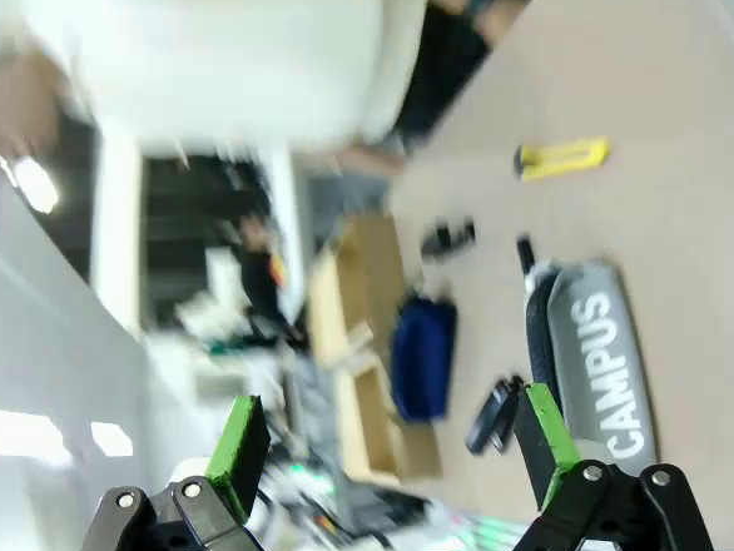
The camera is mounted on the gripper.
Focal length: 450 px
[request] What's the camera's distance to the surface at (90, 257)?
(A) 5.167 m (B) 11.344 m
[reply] A
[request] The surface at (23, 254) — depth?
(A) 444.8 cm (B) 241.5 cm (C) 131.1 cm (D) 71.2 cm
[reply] B
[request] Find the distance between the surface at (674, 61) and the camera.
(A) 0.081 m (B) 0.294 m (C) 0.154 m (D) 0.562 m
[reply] B
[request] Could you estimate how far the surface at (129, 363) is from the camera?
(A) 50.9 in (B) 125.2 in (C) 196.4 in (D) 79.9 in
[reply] C
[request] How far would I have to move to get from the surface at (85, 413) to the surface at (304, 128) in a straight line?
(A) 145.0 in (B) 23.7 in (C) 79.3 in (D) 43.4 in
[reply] A
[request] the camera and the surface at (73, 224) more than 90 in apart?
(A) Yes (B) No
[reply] A
